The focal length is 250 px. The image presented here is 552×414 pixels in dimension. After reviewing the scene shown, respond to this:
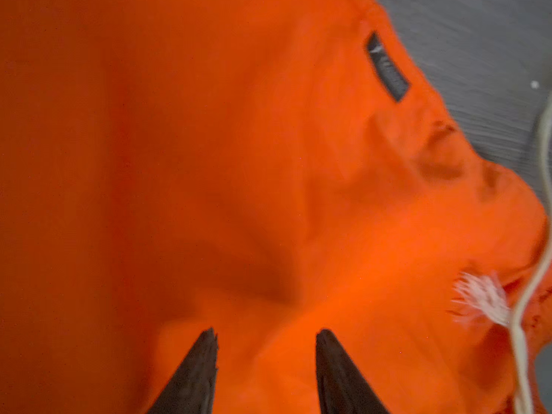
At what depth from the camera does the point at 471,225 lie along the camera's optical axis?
0.169m

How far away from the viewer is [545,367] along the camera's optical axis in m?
0.270

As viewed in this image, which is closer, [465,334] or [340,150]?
[340,150]

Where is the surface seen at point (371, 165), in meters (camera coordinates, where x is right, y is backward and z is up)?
(0.049, -0.134, 0.020)

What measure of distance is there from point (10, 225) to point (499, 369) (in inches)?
11.66

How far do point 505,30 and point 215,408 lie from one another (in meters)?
0.316

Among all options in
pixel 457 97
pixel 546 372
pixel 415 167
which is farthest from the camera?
pixel 546 372

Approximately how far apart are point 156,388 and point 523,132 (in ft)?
1.042

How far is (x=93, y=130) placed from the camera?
8.9 centimetres

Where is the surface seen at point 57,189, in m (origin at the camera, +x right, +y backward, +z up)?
(-0.079, -0.086, 0.006)

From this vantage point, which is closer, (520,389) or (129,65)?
(129,65)

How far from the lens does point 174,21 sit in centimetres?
9.3

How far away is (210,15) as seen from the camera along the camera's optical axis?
0.097 m

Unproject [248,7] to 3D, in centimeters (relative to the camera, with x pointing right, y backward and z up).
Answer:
(-1.2, -10.2, 7.7)

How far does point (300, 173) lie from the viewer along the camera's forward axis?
117mm

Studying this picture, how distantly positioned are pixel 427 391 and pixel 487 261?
94 mm

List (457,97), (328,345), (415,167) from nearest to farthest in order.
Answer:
(328,345) < (415,167) < (457,97)

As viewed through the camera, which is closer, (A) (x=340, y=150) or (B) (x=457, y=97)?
(A) (x=340, y=150)

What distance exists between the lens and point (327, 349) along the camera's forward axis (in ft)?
0.270

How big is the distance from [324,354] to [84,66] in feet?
0.411

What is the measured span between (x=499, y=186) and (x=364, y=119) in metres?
0.126

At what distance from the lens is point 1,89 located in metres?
0.075

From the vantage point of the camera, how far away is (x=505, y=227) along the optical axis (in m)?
0.186
